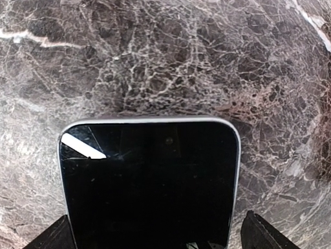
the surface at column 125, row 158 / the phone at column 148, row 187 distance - 0.015 metres
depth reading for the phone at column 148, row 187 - 0.085 metres
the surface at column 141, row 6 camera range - 0.097 metres
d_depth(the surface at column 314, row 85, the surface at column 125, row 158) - 0.031 metres
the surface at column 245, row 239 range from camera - 0.087 metres
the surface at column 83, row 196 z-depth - 0.083 metres
